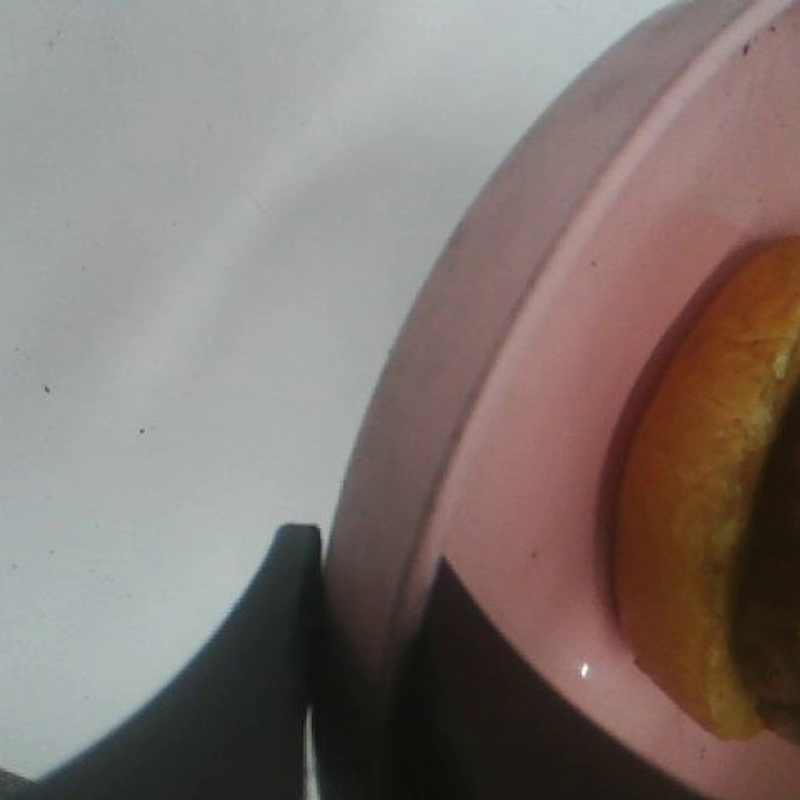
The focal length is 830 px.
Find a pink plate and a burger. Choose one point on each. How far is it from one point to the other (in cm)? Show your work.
Pink plate: at (720, 134), depth ≈ 12.2 cm
Burger: at (750, 515), depth ≈ 12.8 cm
Difference across the image ≈ 5.7 cm
Depth difference = 12.8 - 12.2 = 0.6 cm
Distance = √(difference across the image² + depth difference²) = √(5.7² + 0.6²) = 5.7 cm
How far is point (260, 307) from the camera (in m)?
0.271
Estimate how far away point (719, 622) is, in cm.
12.9
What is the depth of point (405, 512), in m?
0.082
